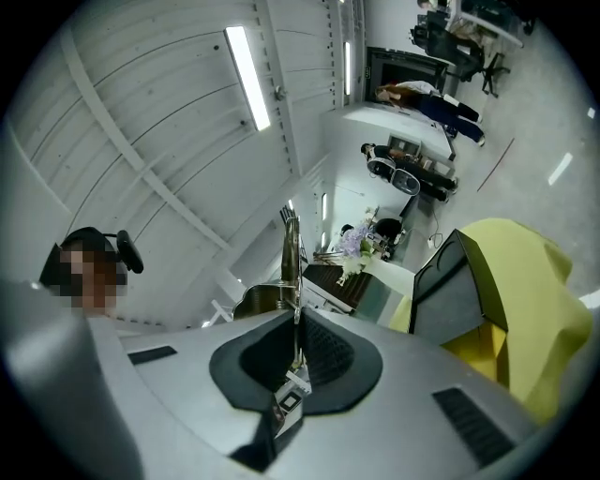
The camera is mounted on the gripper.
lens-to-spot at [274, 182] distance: 2.75 m
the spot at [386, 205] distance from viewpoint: 3.68 m
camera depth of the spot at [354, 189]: 4.00 m
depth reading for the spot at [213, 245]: 2.22 m
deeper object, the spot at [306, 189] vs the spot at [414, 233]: The spot at [306, 189]
